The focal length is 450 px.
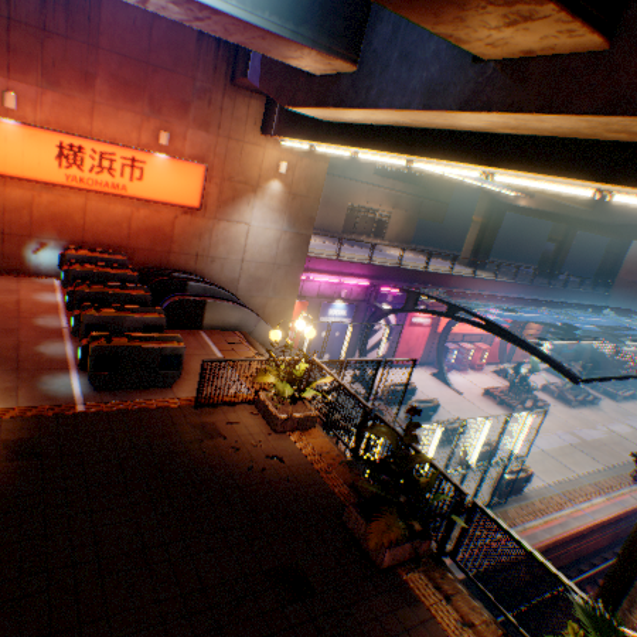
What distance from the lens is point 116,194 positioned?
49.9 ft

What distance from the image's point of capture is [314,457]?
9176 mm

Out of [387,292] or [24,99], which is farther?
[387,292]

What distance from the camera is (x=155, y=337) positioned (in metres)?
9.93

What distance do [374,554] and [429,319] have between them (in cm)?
2677

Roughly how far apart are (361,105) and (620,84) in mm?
5259

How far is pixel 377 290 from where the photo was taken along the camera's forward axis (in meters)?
27.5

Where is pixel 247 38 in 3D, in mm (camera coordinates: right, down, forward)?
(-1544, -5964, 9724)

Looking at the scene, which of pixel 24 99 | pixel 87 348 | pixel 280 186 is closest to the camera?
pixel 87 348

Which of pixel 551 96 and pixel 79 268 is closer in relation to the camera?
pixel 551 96

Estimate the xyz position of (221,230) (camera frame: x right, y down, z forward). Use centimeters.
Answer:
(-385, -348, 1778)

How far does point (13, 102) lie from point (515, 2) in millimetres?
13491

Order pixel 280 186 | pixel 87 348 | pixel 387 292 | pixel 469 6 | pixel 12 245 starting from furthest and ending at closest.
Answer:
pixel 387 292
pixel 280 186
pixel 12 245
pixel 87 348
pixel 469 6

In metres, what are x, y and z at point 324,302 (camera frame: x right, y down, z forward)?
(0.33, -0.96, 27.09)

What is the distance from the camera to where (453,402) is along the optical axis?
2933 cm

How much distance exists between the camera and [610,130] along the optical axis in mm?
6424

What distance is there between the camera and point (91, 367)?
9.24 m

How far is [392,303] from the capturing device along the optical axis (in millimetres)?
30228

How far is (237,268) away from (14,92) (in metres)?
9.10

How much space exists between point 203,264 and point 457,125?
11.7 metres

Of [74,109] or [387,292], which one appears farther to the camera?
[387,292]

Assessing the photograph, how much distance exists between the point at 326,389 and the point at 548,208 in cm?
3589

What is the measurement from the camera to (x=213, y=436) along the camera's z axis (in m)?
9.00
